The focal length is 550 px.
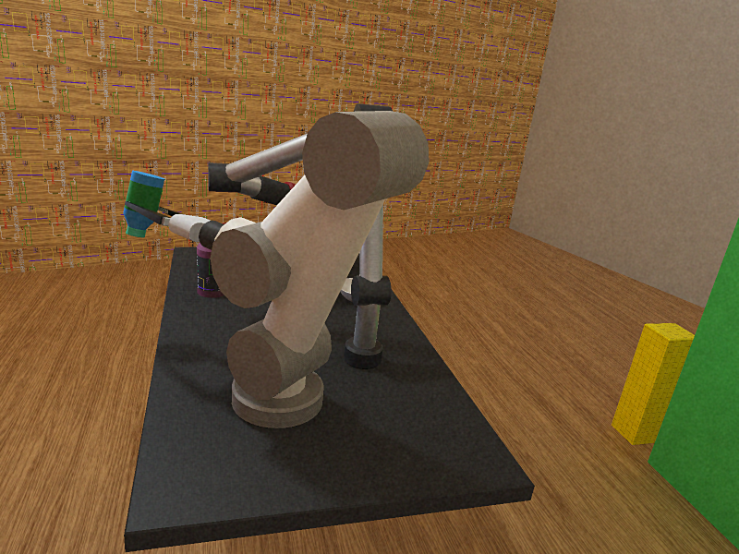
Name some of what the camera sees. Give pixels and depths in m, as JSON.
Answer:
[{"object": "bottle", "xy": [144, 198], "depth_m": 0.890}]

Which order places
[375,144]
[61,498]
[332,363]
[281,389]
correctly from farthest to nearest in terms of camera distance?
[61,498], [332,363], [281,389], [375,144]

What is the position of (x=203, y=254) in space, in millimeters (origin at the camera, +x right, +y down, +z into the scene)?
(-348, -47, 1144)

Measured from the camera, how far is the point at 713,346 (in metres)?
1.849

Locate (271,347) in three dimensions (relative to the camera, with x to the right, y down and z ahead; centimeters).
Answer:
(-13.5, 9.7, 74.8)

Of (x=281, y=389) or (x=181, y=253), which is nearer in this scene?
(x=281, y=389)

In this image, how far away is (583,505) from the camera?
1873 mm

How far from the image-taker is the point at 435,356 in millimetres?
1048

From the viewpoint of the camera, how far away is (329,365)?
38.48 inches

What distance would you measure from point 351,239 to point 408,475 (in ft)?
1.081

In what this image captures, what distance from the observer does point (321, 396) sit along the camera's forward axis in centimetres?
83.3

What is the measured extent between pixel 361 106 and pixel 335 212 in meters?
0.330

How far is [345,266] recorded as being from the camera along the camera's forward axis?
2.313 feet

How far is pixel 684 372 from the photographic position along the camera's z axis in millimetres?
1964

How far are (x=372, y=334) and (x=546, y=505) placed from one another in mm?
1262

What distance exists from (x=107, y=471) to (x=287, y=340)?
4.497 ft

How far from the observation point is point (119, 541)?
153.9 centimetres
